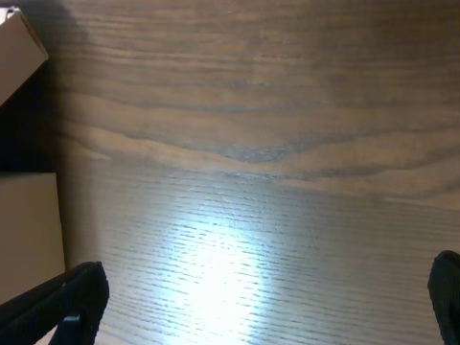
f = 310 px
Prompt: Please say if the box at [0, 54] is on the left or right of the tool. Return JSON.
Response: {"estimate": "left"}

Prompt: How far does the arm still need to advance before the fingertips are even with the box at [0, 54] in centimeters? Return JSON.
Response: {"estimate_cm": 16.3}

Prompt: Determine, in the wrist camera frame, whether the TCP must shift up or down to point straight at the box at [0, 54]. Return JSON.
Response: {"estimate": "up"}

